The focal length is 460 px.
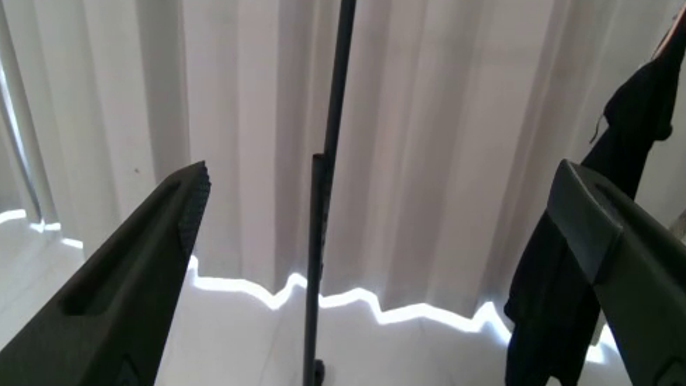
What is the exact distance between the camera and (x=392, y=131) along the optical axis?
47.28 inches

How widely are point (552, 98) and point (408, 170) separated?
39.5 cm

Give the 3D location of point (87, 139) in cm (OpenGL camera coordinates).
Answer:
(-73.2, 15.3, -130.7)

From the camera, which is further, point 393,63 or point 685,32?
point 393,63

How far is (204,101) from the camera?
121.3 cm

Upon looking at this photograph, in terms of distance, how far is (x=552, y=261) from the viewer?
2.536ft

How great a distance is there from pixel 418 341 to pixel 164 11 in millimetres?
1127

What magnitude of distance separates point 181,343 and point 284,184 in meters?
0.53

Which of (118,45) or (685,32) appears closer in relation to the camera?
(685,32)

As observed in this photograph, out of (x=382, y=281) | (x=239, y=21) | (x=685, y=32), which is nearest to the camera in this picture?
(x=685, y=32)

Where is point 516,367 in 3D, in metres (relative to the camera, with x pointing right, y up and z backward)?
(0.333, -0.333, -0.876)

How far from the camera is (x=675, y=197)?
3.881 ft

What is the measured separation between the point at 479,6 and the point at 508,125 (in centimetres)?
29.9

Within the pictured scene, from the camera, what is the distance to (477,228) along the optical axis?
129.6 centimetres

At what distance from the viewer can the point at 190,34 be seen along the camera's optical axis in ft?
3.67

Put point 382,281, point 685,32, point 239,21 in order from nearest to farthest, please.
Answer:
point 685,32, point 239,21, point 382,281

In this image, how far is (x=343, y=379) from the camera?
1.25 meters

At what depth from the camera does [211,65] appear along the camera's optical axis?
1.16 m

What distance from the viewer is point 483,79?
43.25 inches

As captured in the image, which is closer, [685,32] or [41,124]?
[685,32]

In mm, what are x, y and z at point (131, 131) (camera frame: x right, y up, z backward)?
(-590, 173, -1273)

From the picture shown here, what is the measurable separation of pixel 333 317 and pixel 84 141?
89.2 cm

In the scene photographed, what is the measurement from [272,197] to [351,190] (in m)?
0.22
